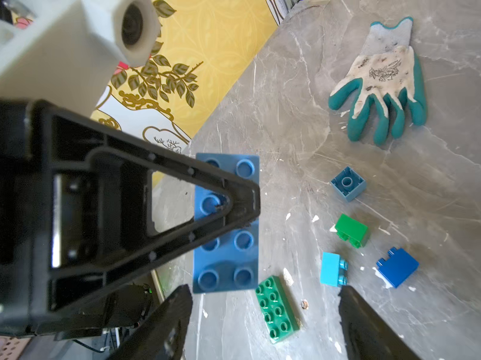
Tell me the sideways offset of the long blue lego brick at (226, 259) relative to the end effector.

left 1.8 centimetres

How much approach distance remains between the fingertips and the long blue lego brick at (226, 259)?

1.6 centimetres

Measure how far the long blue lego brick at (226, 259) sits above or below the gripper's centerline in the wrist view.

up 0.6 centimetres

